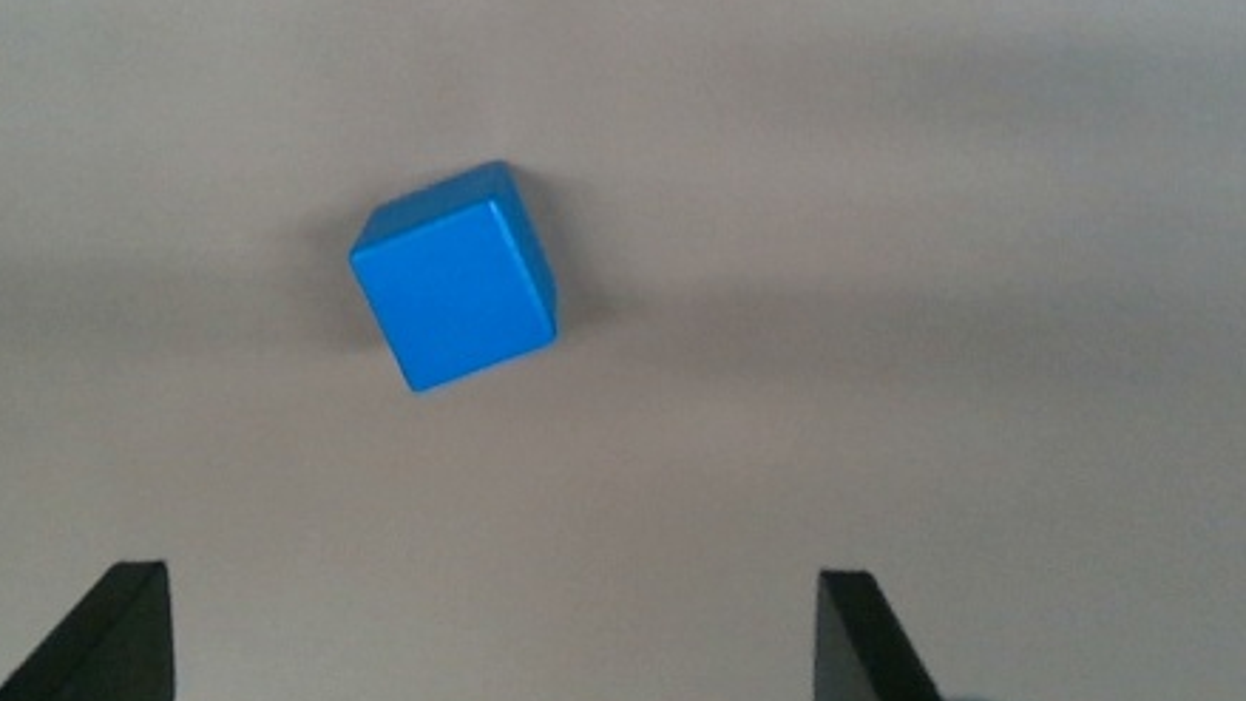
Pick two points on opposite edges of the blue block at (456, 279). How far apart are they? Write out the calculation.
Physical size ≈ 6.1 cm
Edges: (420, 192), (493, 367)
Size in pixels = √((493 − 420)² + (367 − 192)²) = 190 px
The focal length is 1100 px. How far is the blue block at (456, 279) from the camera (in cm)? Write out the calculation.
Distance from the camera = focal length × physical size / size in pixels = 1100 × 6.1 / 190 = 35.3 cm
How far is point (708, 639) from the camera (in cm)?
41.8
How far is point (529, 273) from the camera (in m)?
0.331
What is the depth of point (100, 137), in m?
0.363
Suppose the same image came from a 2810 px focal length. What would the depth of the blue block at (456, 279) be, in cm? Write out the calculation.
Distance from the camera = focal length × physical size / size in pixels = 2810 × 6.1 / 190 = 90.2 cm
